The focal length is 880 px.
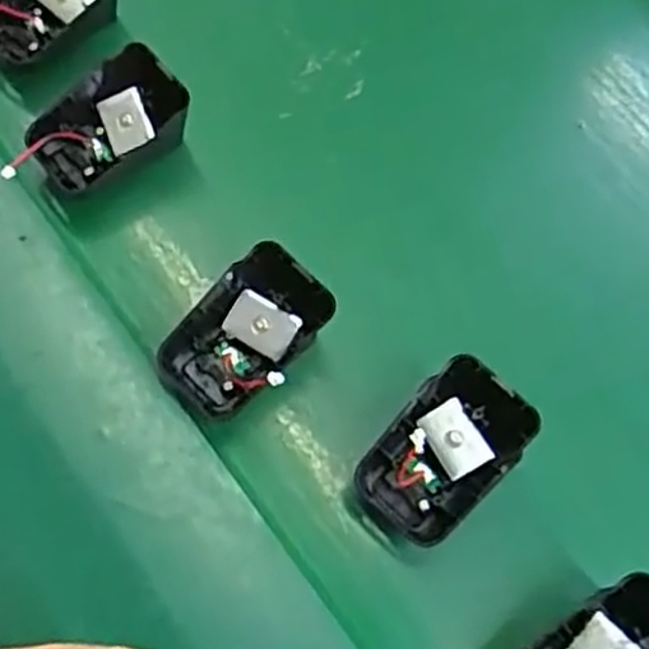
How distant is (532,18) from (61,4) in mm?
299

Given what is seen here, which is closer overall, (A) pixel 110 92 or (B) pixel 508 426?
(B) pixel 508 426

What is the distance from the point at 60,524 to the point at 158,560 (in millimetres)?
41

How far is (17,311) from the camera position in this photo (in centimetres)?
36.6

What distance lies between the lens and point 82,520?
34.3 cm

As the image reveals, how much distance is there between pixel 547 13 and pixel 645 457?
0.298m

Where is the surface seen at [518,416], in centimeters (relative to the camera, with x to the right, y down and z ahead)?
(7.5, 3.6, 34.8)

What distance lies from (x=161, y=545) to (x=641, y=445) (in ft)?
0.700

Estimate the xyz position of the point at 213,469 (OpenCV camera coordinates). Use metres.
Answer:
(-0.044, 0.058, 0.353)

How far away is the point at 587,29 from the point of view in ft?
1.775

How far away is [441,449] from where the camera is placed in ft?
1.176

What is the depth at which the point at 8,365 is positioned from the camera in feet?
1.177

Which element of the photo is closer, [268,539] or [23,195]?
[268,539]

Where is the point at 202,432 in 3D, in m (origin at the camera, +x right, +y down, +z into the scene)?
(-0.050, 0.044, 0.358)

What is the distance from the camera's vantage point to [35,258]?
37.8cm

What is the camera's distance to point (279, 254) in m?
0.357

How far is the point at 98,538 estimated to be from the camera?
13.43 inches

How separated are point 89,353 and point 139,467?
53mm

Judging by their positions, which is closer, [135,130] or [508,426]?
[508,426]

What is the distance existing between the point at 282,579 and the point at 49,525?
3.63 inches

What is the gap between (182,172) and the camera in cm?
41.6
